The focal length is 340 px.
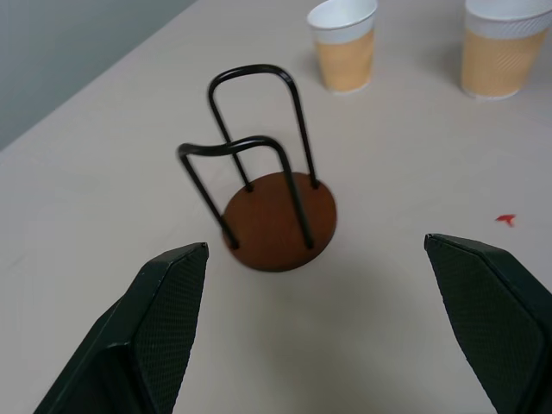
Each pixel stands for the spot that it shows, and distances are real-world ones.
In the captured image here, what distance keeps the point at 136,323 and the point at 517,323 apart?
2.84 inches

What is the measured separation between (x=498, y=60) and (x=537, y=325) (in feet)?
1.053

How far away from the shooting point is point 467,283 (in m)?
0.083

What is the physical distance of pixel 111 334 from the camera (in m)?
0.061

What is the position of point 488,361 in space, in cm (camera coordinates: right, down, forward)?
(4.7, 3.4, 7.4)

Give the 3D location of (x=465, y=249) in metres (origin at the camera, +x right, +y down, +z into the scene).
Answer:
(0.047, 0.010, 0.084)

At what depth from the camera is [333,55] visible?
0.356 meters

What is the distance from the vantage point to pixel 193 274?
0.093 metres

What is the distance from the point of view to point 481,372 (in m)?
0.077

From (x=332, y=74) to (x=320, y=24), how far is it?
5.6cm

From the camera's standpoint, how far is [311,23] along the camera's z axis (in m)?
0.344

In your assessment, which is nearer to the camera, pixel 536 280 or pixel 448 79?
pixel 536 280

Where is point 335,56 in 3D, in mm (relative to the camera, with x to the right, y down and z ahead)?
(62, -160, 356)

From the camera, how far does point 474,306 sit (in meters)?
0.079

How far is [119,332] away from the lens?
6.1 centimetres

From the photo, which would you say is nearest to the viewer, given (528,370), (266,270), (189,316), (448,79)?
(528,370)

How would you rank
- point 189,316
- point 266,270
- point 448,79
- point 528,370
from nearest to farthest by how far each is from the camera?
1. point 528,370
2. point 189,316
3. point 266,270
4. point 448,79

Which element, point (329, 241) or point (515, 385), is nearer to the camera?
point (515, 385)

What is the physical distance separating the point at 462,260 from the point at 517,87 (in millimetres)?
327

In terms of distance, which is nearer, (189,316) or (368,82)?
(189,316)

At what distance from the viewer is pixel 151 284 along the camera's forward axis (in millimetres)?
72

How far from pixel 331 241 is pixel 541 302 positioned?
0.209 meters
